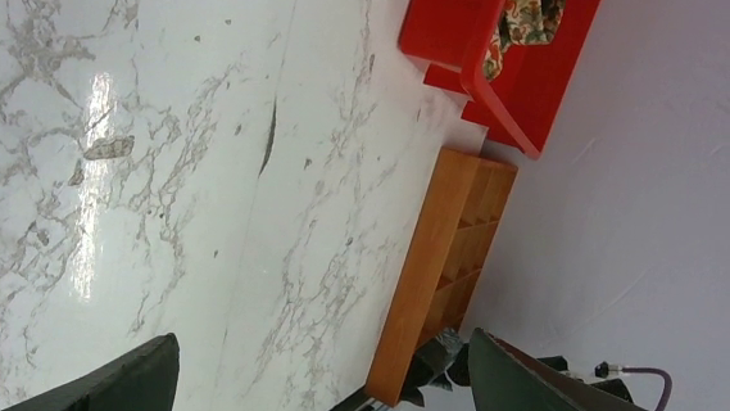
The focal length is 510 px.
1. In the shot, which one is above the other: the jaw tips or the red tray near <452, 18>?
The red tray near <452, 18>.
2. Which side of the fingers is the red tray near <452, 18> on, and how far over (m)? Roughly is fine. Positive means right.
0.10
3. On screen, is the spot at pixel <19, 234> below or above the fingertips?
Above.
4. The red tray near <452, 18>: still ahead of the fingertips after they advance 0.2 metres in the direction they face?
Yes.
